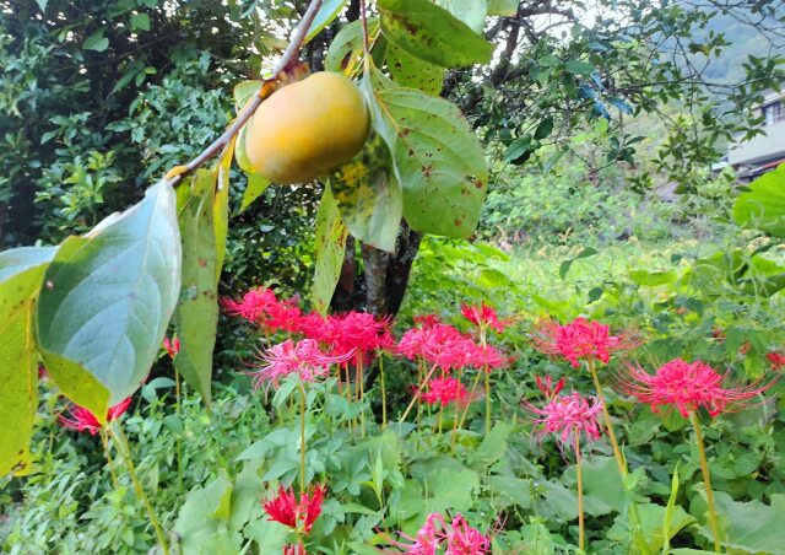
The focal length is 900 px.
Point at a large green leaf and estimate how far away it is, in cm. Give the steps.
Position in the image: (111, 301)
Edge pixels: (74, 399), (162, 181)
Apparent size = √((162 − 74)² + (399 − 181)²) = 235 px
Real size ≈ 12.3 cm
Distance = focal length × real size ÷ apparent size = 900 × 12.3 ÷ 235 = 47.1 cm
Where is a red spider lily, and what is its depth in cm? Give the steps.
Position in the image: (687, 388)
Edge pixels: (620, 381), (773, 384)
Apparent size = √((773 − 620)² + (384 − 381)²) = 153 px
Real size ≈ 18.2 cm
Distance = focal length × real size ÷ apparent size = 900 × 18.2 ÷ 153 = 107.1 cm
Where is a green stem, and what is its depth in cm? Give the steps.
Position in the image: (707, 479)
Edge pixels: (693, 410), (719, 550)
Apparent size = √((719 − 693)² + (550 − 410)²) = 142 px
Real size ≈ 15.8 cm
Distance = focal length × real size ÷ apparent size = 900 × 15.8 ÷ 142 = 100.1 cm
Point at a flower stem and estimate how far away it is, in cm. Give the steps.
Position in the image: (607, 420)
Edge pixels: (590, 361), (624, 477)
Apparent size = √((624 − 590)² + (477 − 361)²) = 121 px
Real size ≈ 14.8 cm
Distance = focal length × real size ÷ apparent size = 900 × 14.8 ÷ 121 = 110.1 cm
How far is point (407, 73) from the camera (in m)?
0.69
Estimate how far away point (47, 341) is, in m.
0.46
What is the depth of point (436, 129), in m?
0.60
